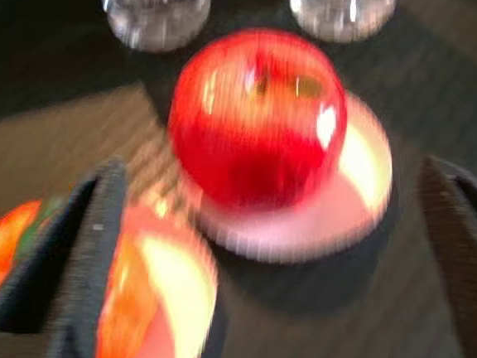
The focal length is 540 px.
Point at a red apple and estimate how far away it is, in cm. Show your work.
Location: (258, 99)
Endpoints: (169, 120), (345, 120)
Size in the image = 345 - 169 = 176 px
True size ≈ 7.8 cm
Distance = focal length × true size / size in the image = 540 × 7.8 / 176 = 23.9 cm
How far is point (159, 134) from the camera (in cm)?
31.0
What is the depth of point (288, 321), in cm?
24.1
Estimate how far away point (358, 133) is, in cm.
27.9
